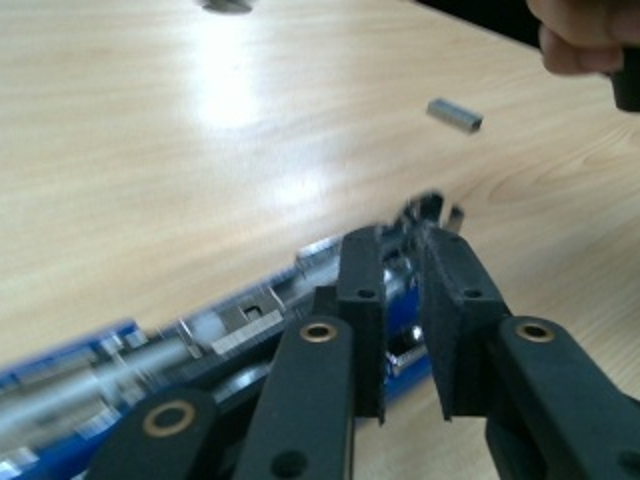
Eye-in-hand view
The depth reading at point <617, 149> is 27.1 centimeters.
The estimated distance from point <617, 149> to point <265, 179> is 23.1 centimeters.
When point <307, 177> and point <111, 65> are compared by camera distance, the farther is point <111, 65>.
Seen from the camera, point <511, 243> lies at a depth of 19.0 centimeters.
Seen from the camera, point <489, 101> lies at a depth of 31.7 centimeters.
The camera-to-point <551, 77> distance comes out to 37.4 centimeters.
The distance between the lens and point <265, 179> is 21.8 centimeters.
